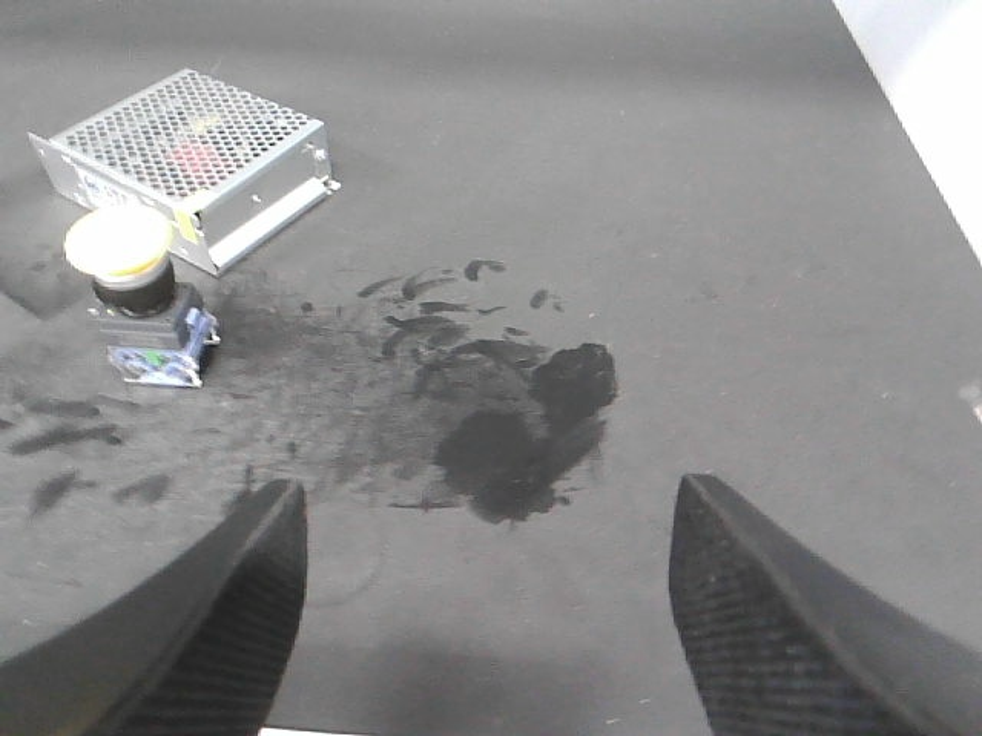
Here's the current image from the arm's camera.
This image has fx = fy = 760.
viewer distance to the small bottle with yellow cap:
32 cm
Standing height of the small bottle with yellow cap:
8 cm
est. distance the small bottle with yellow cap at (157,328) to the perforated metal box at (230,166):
12 cm
